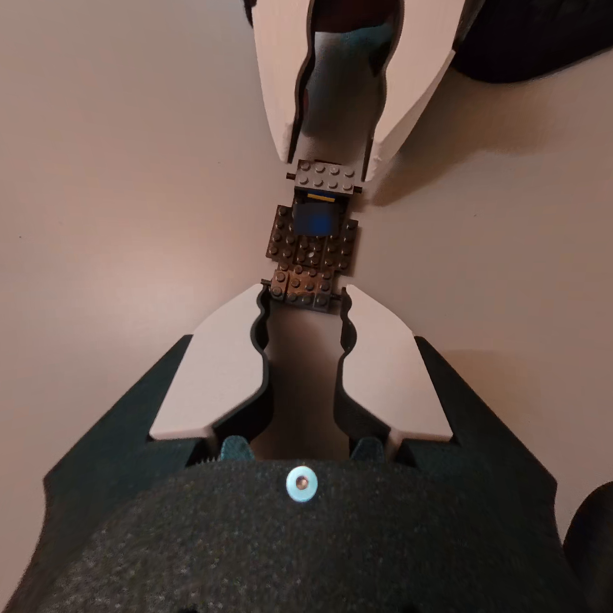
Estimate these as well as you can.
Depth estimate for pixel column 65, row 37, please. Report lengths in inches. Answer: 6.8
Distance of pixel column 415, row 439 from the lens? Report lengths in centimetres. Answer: 6.2
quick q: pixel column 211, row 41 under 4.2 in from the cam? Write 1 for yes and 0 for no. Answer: 0
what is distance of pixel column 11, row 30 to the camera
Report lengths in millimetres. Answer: 173
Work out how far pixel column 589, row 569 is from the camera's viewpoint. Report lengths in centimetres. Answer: 12.1
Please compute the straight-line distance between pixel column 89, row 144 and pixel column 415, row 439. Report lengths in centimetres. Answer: 23.4
